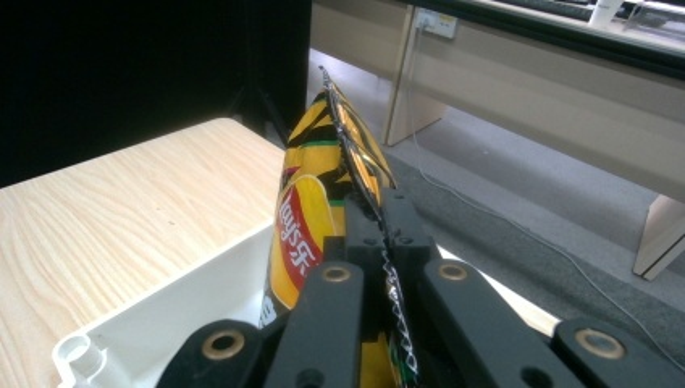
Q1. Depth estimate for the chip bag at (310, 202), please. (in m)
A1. 0.13 m

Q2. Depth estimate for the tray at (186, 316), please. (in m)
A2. 0.29 m

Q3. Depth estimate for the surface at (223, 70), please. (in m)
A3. 1.35 m

